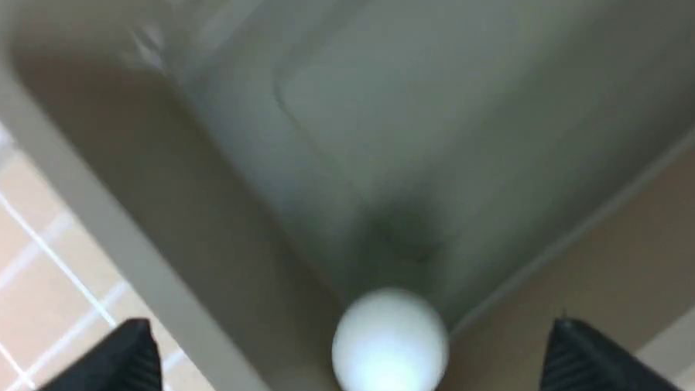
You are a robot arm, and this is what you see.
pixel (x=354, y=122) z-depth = 0.301 m.
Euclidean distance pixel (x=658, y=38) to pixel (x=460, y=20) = 0.079 m.
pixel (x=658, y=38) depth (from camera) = 0.286 m.
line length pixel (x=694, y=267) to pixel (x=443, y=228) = 0.105 m.
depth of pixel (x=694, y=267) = 0.217 m.
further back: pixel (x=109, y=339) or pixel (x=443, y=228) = Pixel (x=443, y=228).
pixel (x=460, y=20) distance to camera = 0.293 m.
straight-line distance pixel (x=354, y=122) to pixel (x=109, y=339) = 0.206 m.
